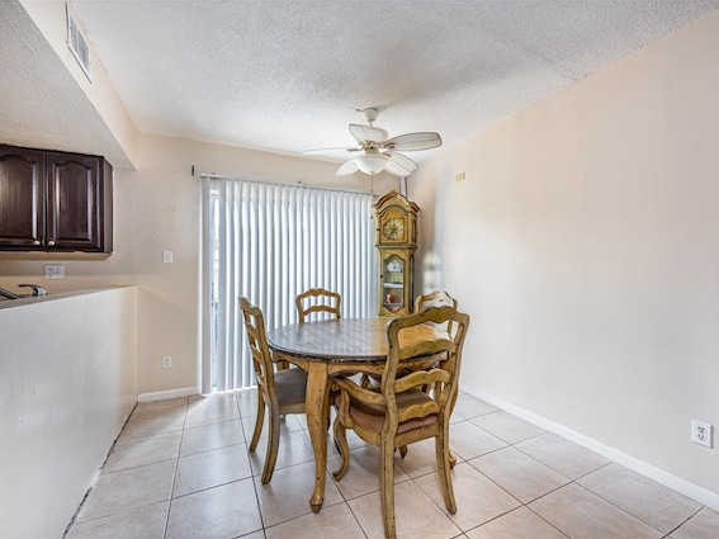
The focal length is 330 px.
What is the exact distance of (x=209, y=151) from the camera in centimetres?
327

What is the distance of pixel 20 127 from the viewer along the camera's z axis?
2.13 metres

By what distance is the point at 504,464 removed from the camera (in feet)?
6.67

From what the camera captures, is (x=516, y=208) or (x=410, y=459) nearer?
(x=410, y=459)

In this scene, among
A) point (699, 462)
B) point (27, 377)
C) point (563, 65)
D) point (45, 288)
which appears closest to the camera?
point (27, 377)

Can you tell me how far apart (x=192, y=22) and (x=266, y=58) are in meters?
0.42

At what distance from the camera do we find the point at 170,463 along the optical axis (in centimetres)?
207

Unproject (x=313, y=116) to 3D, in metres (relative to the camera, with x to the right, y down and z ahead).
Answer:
(-0.38, -1.27, 2.73)

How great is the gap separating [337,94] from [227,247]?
1807 millimetres

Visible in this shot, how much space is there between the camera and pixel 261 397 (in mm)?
2099

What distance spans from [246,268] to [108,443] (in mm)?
1729

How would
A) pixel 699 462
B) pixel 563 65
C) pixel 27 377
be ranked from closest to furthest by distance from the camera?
pixel 27 377 < pixel 699 462 < pixel 563 65

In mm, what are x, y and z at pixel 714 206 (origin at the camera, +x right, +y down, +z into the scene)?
(1795, -320, 1636)

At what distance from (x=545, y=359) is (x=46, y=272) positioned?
4038mm

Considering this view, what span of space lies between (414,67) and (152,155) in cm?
249

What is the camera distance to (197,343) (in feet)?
10.5

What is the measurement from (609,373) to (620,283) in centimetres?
58

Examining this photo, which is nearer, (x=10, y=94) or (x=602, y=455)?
(x=10, y=94)

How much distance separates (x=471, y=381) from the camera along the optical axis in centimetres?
321

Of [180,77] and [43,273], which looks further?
[43,273]

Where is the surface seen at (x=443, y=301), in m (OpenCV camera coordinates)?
(0.69, 0.26, 2.70)

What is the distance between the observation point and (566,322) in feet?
7.70

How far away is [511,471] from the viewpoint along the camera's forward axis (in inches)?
77.5
